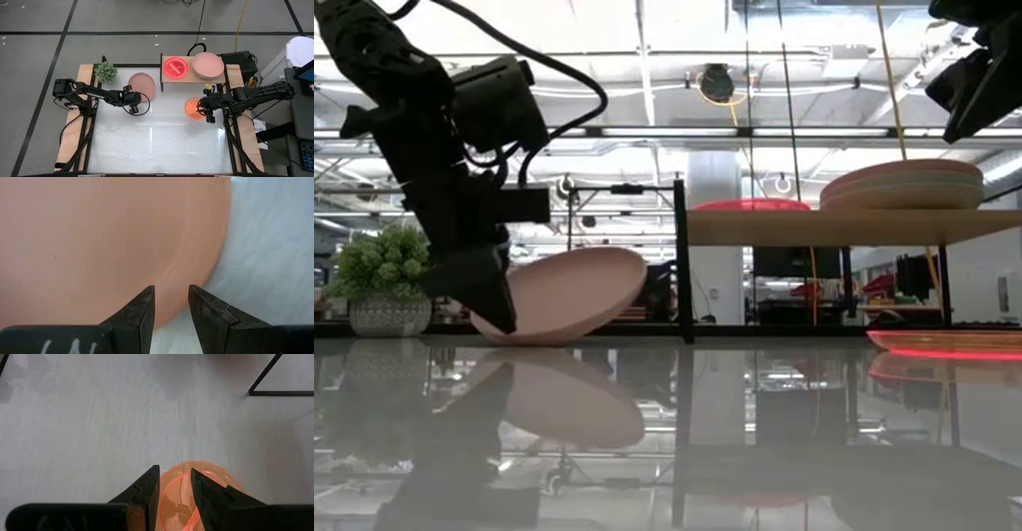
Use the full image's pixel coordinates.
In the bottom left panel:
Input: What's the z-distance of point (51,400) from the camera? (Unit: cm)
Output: roughly 31.0 centimeters
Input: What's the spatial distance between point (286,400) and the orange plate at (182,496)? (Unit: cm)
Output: roughly 28.9 centimeters
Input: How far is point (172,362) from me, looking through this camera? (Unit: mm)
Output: roughly 349 millimeters
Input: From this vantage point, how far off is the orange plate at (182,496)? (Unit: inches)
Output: roughly 10.0 inches
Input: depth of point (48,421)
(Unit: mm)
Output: roughly 295 millimeters
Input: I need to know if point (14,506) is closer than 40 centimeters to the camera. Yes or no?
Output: yes
